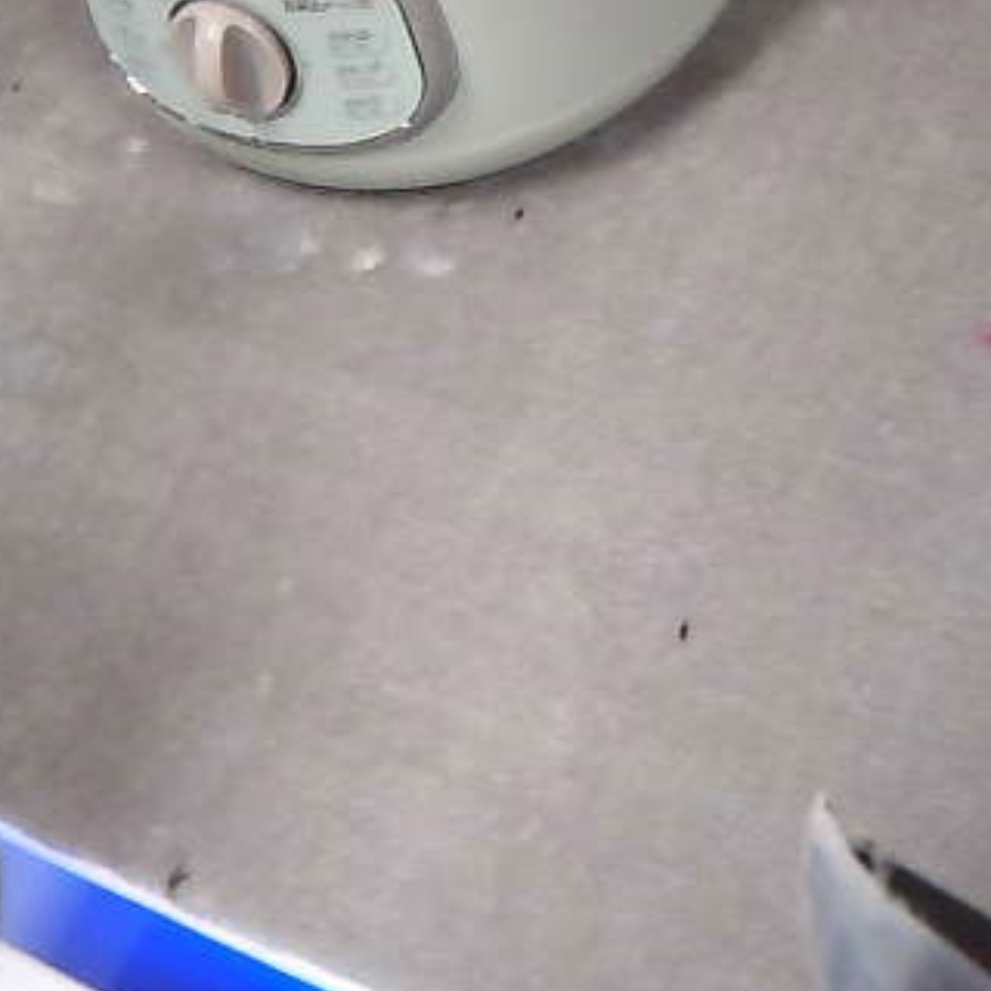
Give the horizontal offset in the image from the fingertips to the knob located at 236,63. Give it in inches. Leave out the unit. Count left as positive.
2.2
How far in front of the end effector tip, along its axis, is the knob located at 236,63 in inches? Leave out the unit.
13.0
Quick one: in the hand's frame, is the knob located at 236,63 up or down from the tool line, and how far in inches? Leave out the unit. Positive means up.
2.6
